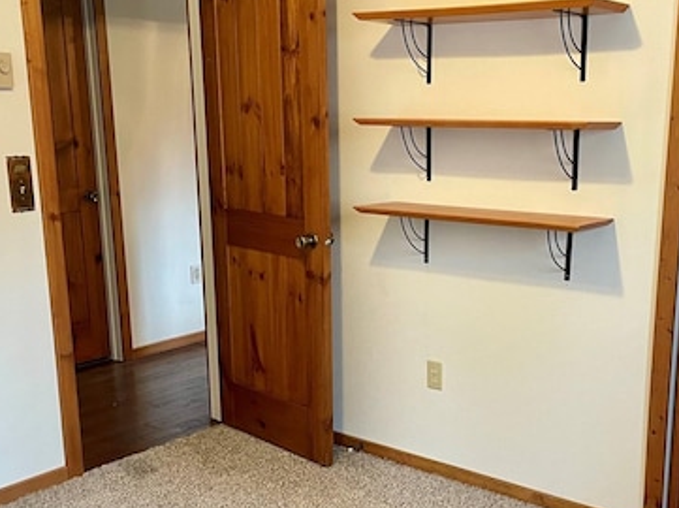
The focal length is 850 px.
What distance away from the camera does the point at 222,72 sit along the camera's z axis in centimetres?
350

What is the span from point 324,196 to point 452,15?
0.78 meters

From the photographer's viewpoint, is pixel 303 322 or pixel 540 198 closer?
pixel 540 198

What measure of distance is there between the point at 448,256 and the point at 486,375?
17.9 inches

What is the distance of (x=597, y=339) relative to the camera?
2.73 metres

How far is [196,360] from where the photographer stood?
4.95 m

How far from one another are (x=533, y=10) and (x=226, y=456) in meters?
2.09

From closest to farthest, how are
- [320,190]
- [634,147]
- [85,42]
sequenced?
[634,147]
[320,190]
[85,42]

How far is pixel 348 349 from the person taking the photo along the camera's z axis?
349 centimetres

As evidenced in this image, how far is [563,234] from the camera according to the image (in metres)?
2.76

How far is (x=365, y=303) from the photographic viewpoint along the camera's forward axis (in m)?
3.39

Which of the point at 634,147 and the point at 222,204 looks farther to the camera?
the point at 222,204

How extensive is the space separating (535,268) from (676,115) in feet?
2.25

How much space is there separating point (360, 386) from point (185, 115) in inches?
91.0

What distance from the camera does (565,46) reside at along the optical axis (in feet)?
8.79

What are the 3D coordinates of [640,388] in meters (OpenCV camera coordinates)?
(0.97, 0.43, 2.65)

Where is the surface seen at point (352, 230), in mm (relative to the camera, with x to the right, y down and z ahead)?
(55, -90, 3384)

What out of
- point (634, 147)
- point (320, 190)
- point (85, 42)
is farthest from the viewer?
point (85, 42)

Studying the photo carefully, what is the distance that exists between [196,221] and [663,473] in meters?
3.34

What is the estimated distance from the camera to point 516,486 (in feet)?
9.87

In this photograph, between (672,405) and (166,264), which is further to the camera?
(166,264)

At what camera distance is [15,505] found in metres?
3.13

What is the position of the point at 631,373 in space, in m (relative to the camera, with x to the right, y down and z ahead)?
(0.94, 0.39, 2.66)
